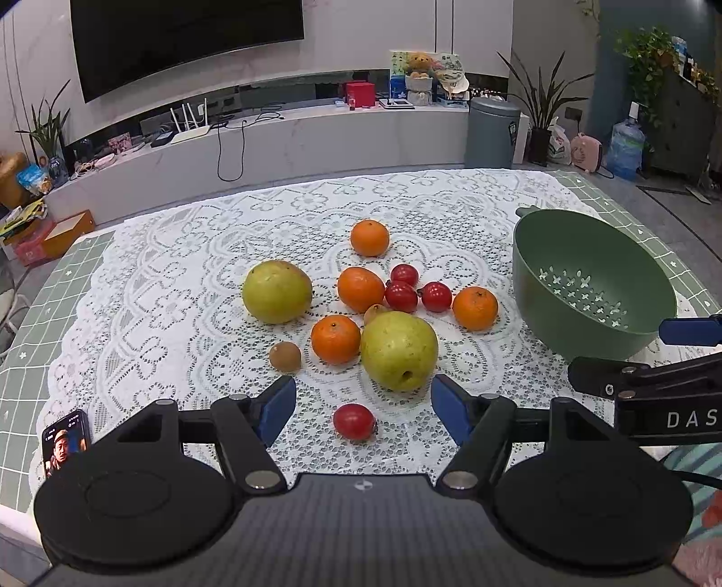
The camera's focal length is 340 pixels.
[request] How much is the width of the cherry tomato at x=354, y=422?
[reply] Approximately 3.2 centimetres
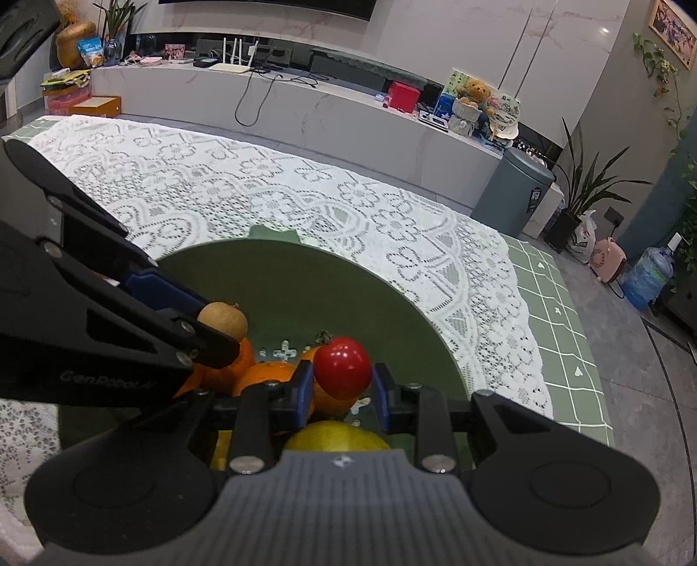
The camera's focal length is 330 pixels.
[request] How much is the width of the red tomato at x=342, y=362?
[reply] Approximately 2.7 centimetres
